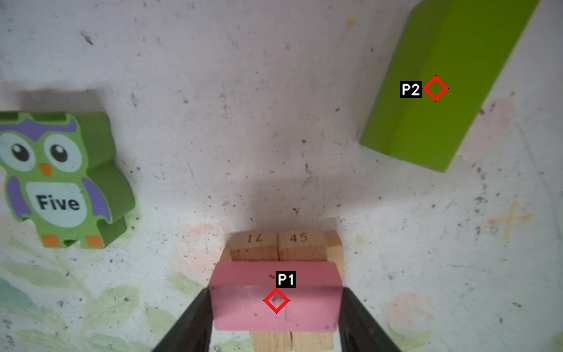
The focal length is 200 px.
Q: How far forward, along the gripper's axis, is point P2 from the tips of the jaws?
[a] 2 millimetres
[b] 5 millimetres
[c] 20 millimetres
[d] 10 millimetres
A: [c]
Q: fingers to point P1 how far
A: 5 millimetres.
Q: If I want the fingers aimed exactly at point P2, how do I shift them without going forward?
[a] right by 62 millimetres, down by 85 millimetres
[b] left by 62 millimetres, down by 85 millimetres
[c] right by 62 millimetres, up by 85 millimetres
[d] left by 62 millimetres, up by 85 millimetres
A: [c]
